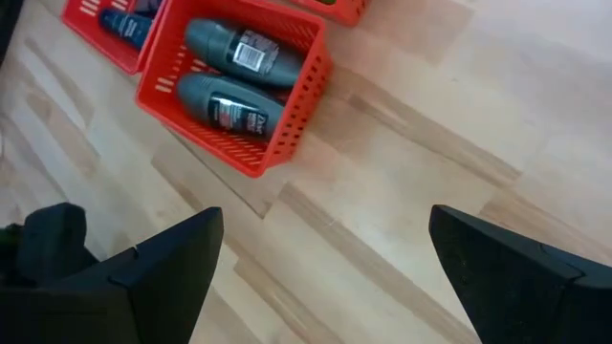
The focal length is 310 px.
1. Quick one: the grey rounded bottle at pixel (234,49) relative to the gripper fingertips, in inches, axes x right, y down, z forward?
(-2.6, -4.5, 5.4)
